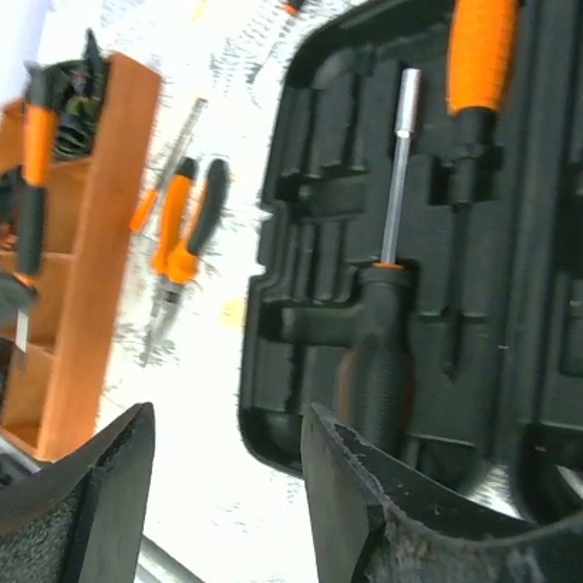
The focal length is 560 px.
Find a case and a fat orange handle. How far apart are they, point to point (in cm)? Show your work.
Case: pixel (563, 384), depth ≈ 20.6 cm
Fat orange handle: pixel (482, 39), depth ≈ 24.1 cm
Offset in the image plane ≈ 14.9 cm
Depth offset = 24.1 − 20.6 = 3.5 cm
Total distance = √(offset in the image plane² + depth offset²) = √(14.9² + 3.5²) = 15.3 cm
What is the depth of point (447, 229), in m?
0.251
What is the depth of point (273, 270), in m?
0.319
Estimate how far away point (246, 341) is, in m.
0.327
